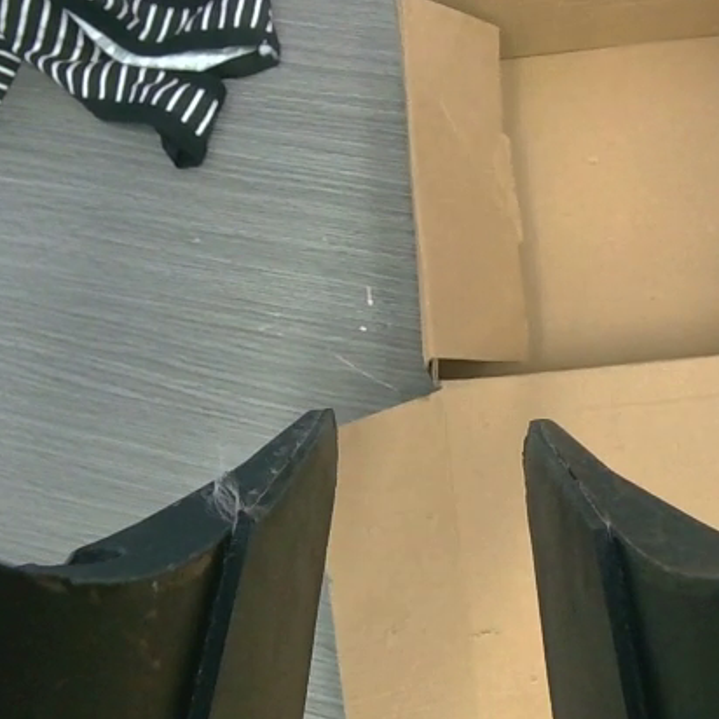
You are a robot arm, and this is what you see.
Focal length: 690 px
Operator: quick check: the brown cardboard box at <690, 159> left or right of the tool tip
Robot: I'd say right.
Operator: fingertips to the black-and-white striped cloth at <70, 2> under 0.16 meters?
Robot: No.
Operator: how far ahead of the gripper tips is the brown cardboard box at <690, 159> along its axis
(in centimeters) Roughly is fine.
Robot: 22 centimeters more.
